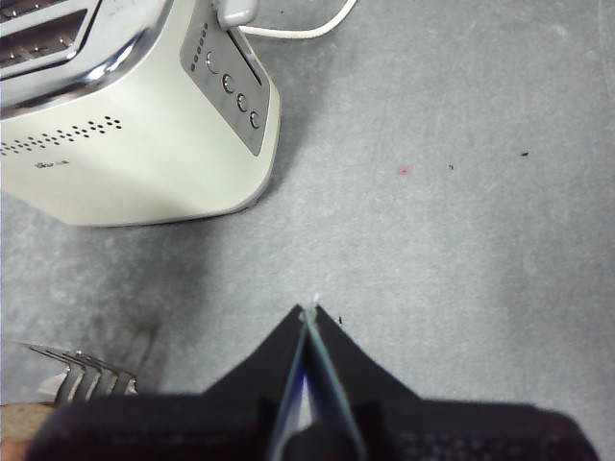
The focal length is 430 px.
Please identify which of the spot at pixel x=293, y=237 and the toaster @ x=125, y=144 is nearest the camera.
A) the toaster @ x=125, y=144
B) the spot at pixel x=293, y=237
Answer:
A)
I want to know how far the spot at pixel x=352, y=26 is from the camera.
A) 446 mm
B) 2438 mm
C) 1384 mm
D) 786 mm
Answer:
A)
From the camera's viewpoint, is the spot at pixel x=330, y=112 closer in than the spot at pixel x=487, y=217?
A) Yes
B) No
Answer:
B)
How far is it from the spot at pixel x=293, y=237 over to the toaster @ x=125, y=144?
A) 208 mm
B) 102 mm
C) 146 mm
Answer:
C)
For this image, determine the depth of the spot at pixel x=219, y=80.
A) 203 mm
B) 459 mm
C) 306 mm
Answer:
C)
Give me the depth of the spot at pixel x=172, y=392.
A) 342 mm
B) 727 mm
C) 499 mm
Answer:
A)
